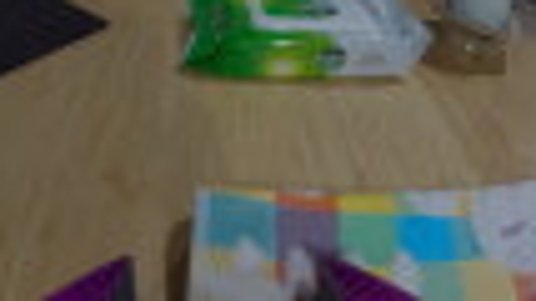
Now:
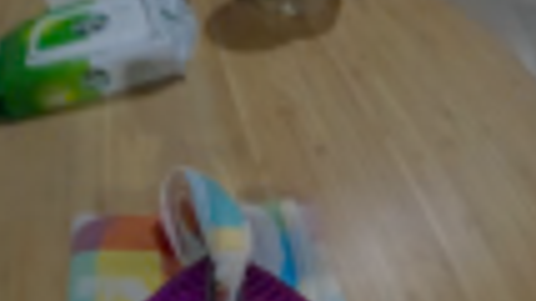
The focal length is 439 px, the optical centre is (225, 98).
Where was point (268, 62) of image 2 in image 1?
[467, 86]
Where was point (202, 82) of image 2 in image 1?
[420, 88]
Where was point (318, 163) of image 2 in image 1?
[529, 171]
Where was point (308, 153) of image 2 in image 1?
[520, 162]
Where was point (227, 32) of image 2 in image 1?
[424, 54]
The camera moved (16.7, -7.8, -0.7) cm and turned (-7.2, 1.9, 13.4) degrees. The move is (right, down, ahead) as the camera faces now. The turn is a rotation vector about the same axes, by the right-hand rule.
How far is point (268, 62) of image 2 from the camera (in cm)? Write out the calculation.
Match in image 1: (467, 86)
Lens distortion: too large to triangulate
Estimated depth ≈ 38.1 cm
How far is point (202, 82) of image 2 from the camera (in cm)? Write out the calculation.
Match in image 1: (420, 88)
Lens distortion: too large to triangulate
Estimated depth ≈ 36.9 cm
